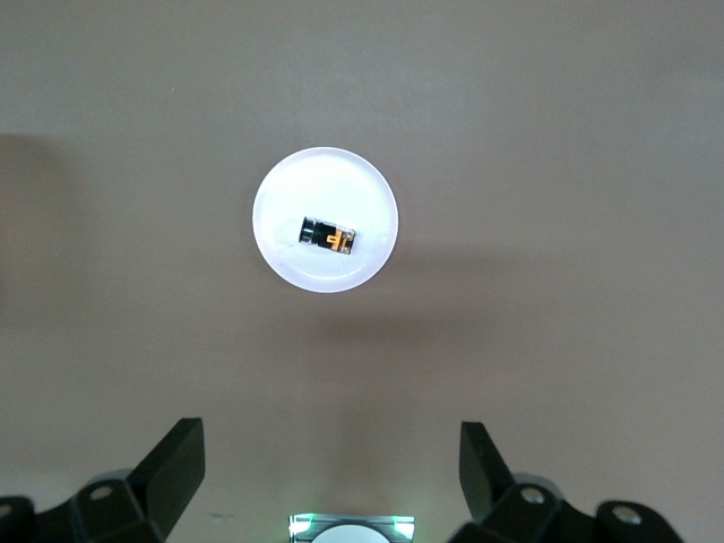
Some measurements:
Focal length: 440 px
What's the hand-relative offset to the component @ (318, 232)? [mm] Answer in JSON. Count right and up and forward as positive.
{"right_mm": -43, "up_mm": 66, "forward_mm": 390}

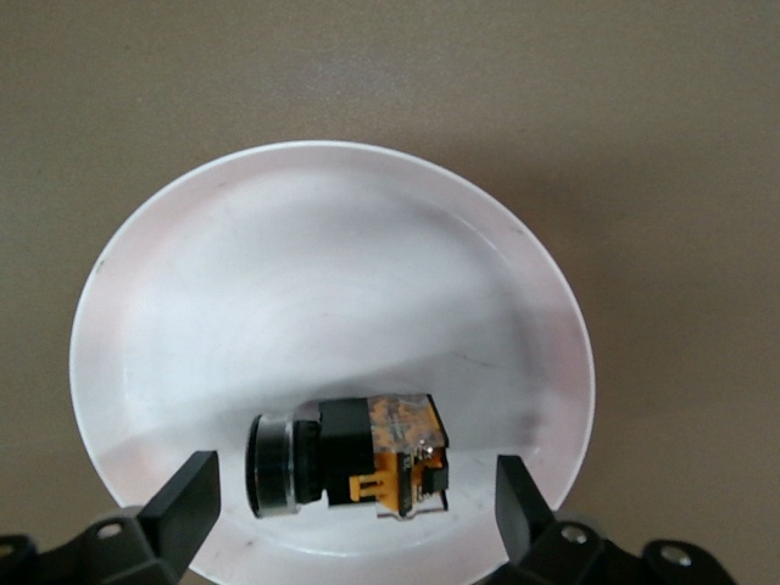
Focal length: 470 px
What's the hand-relative offset to the plate @ (296, 273)? [mm] Answer in JSON. Positive means right and up and forward.
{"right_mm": -24, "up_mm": 66, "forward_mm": 16}

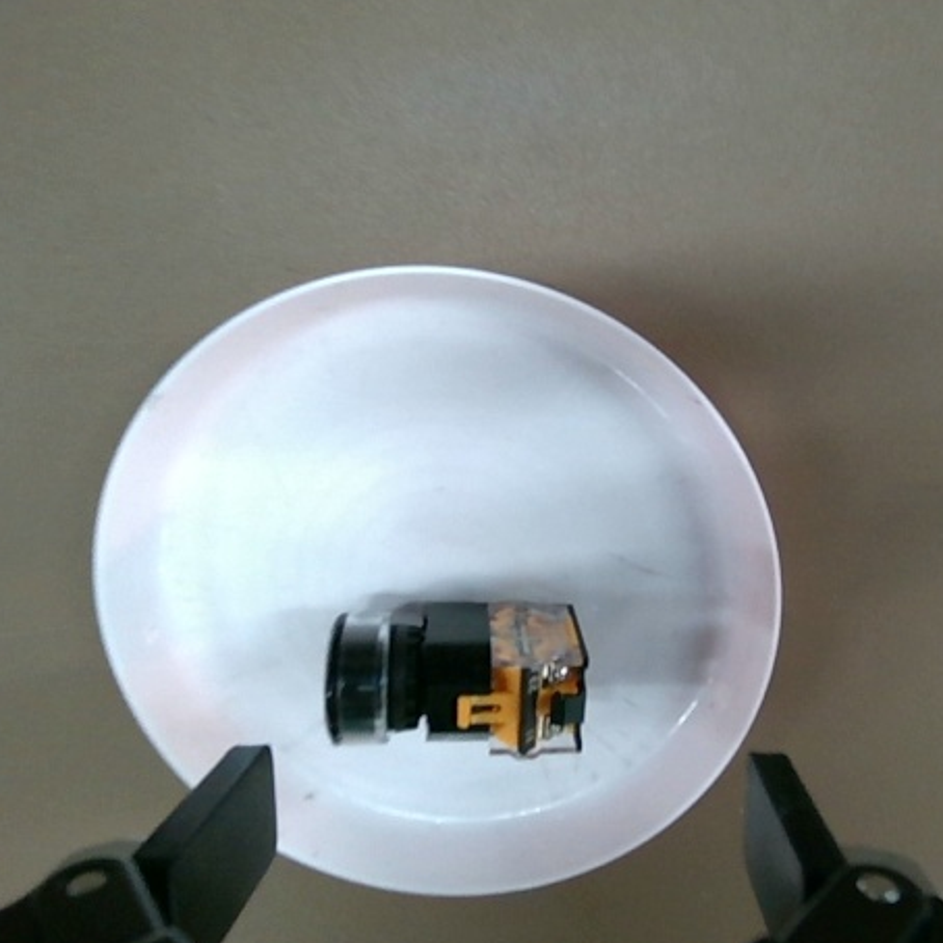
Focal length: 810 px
What's the hand-relative offset to the plate @ (387, 439)? [mm] Answer in JSON. Positive means right and up and forward.
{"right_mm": -39, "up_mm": 63, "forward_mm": 67}

